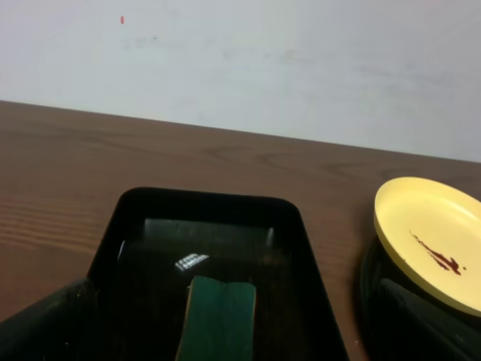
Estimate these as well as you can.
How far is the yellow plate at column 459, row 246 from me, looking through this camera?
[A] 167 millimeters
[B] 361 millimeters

[B]

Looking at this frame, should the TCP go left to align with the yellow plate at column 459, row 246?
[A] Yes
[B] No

[B]

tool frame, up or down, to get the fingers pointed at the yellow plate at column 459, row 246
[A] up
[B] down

[B]

